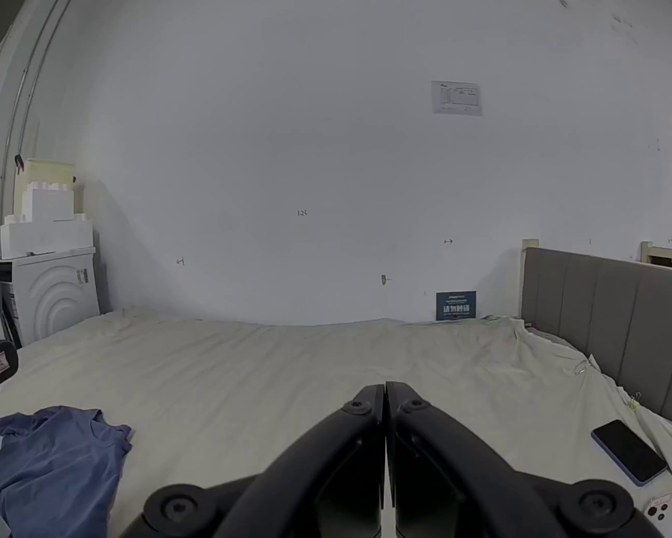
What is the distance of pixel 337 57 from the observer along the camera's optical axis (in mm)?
1109

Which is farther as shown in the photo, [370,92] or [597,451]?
[370,92]

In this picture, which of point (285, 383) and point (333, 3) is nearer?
point (285, 383)

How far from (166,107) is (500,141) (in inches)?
65.99

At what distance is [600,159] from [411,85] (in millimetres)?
1006

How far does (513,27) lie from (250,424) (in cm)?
187.7

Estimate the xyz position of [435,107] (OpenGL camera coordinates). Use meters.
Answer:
(0.402, 0.694, -1.076)

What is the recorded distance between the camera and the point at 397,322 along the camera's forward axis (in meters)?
1.154

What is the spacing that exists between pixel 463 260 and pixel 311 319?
0.699 m

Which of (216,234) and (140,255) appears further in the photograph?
(140,255)

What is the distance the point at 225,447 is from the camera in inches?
18.57

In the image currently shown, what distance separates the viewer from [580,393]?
44.9 cm

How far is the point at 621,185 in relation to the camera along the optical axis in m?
0.951

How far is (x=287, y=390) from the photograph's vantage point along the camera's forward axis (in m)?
0.683

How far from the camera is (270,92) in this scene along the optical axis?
117.7 centimetres

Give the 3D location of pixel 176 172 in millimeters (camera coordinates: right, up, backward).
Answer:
(-810, 461, -1298)

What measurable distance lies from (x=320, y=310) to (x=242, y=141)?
831mm

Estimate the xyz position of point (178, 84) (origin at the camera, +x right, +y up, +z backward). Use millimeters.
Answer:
(-890, 949, -1242)

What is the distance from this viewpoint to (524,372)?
23.82 inches

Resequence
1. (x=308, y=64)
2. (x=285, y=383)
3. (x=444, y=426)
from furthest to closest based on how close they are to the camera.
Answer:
(x=308, y=64)
(x=285, y=383)
(x=444, y=426)

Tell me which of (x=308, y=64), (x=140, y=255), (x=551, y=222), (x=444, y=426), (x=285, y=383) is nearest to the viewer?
(x=444, y=426)

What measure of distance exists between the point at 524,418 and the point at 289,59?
1.569 meters

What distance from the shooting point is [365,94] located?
111.5cm
